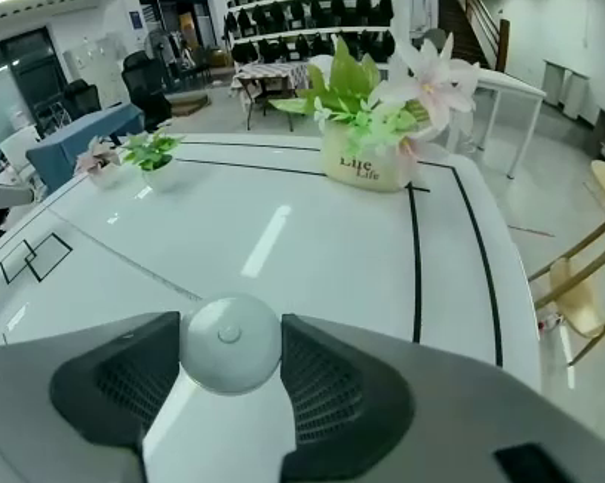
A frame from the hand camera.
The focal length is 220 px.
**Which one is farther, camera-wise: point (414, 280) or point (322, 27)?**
point (322, 27)

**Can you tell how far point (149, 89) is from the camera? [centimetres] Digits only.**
158.1

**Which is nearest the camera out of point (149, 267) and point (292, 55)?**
point (149, 267)

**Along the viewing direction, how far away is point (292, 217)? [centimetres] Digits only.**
26.2

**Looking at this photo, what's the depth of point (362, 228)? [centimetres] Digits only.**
25.1

